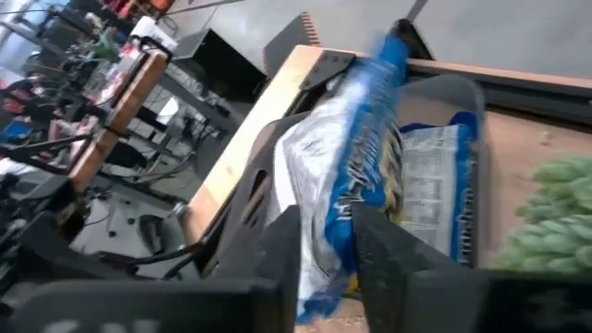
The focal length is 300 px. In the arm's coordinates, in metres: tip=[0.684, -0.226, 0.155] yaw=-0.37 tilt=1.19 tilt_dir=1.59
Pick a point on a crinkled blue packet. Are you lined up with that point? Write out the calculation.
Crinkled blue packet: pixel (356, 176)
Going straight down, the gripper lands at: (324, 217)
Gap right in the image ≈ 0.015 m
Gap up in the image ≈ 0.012 m
Image right, in the arm's axes = (cos(yaw), sin(yaw)) = (cos(-0.37), sin(-0.37)) = (0.932, -0.362)
Image up, in the arm's axes = (-sin(yaw), cos(yaw)) = (0.362, 0.932)
Move = gap right × image right + gap up × image up = 0.015 × (0.932, -0.362) + 0.012 × (0.362, 0.932) = (0.018, 0.006) m
Target = tip + move = (0.684, -0.226) + (0.018, 0.006) = (0.702, -0.220) m
Length of the move = √(0.018² + 0.006²) = 0.019 m
Lined up (within 0.02 m)? 0.019 < 0.02, so yes
